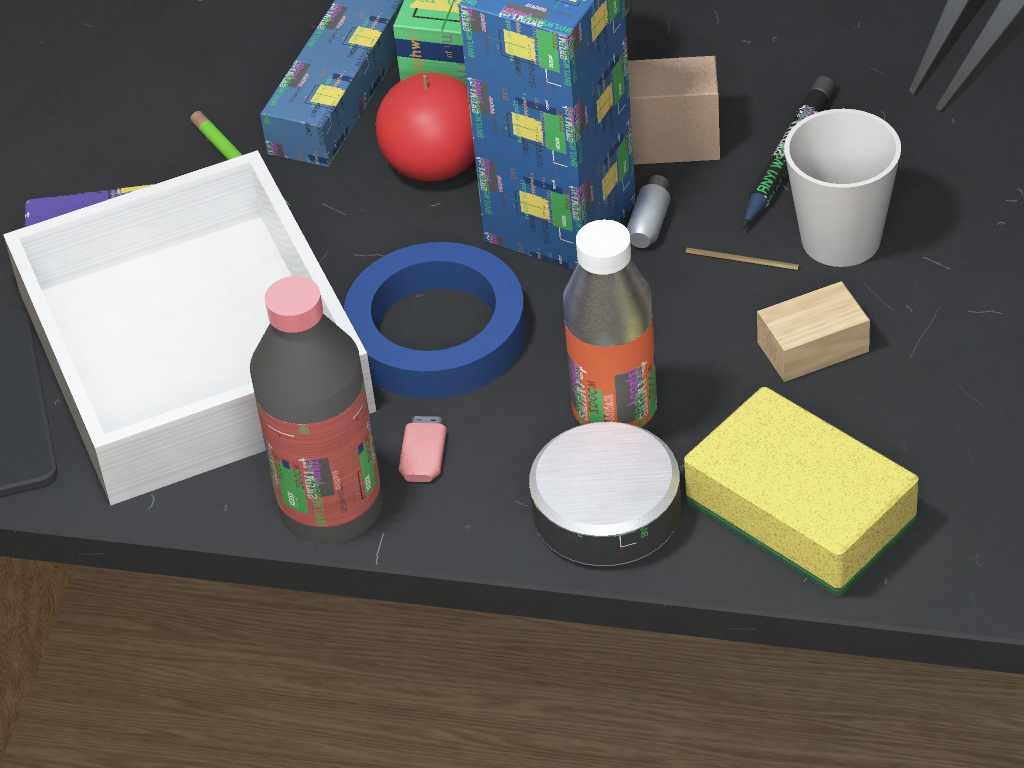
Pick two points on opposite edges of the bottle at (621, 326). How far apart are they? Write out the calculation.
Actual size ≈ 4.9 cm
Opposite edges: (565, 330), (652, 325)
Size in pixels = √((652 − 565)² + (330 − 325)²) = 87 px
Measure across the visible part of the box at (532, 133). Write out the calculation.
Actual size ≈ 10.0 cm
Opposite edges: (473, 137), (631, 128)
Size in pixels = √((631 − 473)² + (137 − 128)²) = 158 px
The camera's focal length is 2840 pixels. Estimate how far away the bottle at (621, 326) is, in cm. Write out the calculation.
Distance from the camera = focal length × actual size ÷ size in pixels = 2840 × 4.9 ÷ 87 = 160.0 cm
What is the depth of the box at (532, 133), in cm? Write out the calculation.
Distance from the camera = focal length × actual size ÷ size in pixels = 2840 × 10.0 ÷ 158 = 179.7 cm
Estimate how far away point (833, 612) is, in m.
1.567
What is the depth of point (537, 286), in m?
1.756
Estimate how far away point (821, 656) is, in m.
2.507
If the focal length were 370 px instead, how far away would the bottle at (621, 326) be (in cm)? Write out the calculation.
Distance from the camera = focal length × actual size ÷ size in pixels = 370 × 4.9 ÷ 87 = 20.8 cm
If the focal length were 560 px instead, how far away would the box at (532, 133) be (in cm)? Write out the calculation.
Distance from the camera = focal length × actual size ÷ size in pixels = 560 × 10.0 ÷ 158 = 35.4 cm
